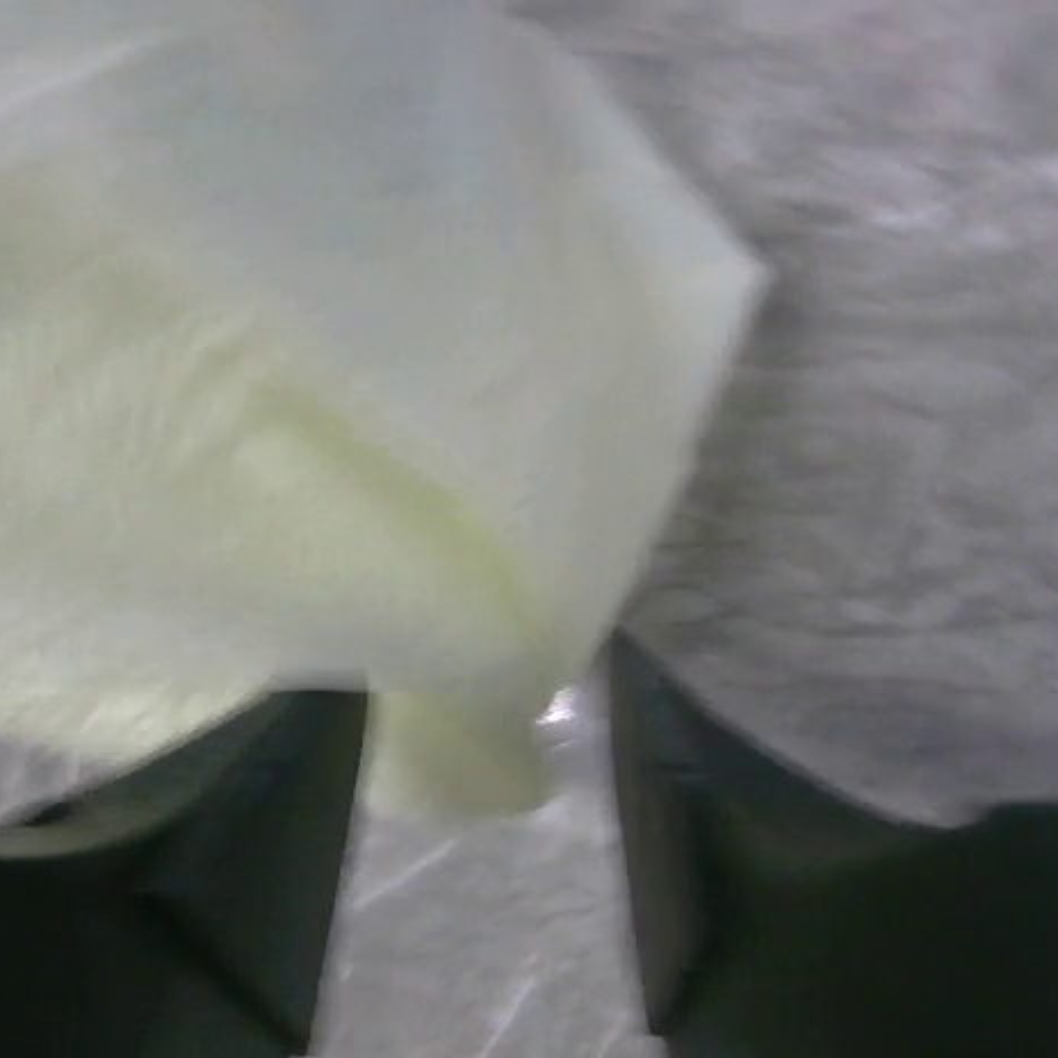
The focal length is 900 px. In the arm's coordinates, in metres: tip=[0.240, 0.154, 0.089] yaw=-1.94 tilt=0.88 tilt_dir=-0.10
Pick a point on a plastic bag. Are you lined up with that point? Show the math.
Plastic bag: pixel (242, 347)
Where the gripper would land if lowered straight down: (579, 614)
Error right in the image ≈ -0.080 m
Error up in the image ≈ 0.065 m
Image right, in the arm's axes = (cos(yaw), sin(yaw)) = (cos(-1.94), sin(-1.94)) = (-0.361, -0.933)
Image up, in the arm's axes = (-sin(yaw), cos(yaw)) = (0.933, -0.361)
Move = error right × image right + error up × image up = -0.080 × (-0.361, -0.933) + 0.065 × (0.933, -0.361) = (0.090, 0.051) m
New position = tip + move = (0.240, 0.154) + (0.090, 0.051) = (0.330, 0.205) m
Distance to move = √(0.090² + 0.051²) = 0.103 m
Lined up (within 0.02 m)? 0.103 ≥ 0.02, so no
